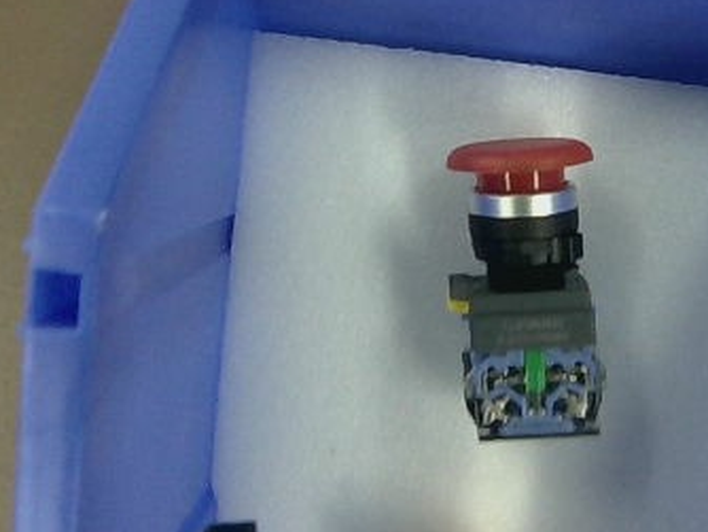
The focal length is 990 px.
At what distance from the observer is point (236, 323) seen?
0.953 ft

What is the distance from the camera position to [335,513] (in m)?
0.297

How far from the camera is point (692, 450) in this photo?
285 mm

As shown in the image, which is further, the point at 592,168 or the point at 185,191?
the point at 592,168

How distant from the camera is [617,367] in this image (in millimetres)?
283

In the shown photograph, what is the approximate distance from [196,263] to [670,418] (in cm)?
14.3

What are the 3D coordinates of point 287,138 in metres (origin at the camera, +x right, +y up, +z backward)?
(-0.019, 0.036, -0.282)

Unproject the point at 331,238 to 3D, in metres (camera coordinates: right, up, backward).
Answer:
(-0.006, 0.008, -0.285)

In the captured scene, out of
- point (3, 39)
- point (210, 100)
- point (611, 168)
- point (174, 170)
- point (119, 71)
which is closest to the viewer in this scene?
point (119, 71)

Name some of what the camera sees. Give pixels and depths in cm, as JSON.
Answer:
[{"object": "red button", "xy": [524, 302], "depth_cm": 25.3}]

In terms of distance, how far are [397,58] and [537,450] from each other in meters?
0.121

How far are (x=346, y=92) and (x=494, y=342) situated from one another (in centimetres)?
8.3

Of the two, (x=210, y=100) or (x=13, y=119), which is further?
(x=13, y=119)

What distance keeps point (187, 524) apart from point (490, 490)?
8.6 cm

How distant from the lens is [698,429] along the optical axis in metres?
0.284

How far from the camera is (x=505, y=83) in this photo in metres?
0.276

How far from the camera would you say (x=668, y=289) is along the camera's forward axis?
27.9 centimetres

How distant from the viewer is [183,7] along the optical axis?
0.694 feet
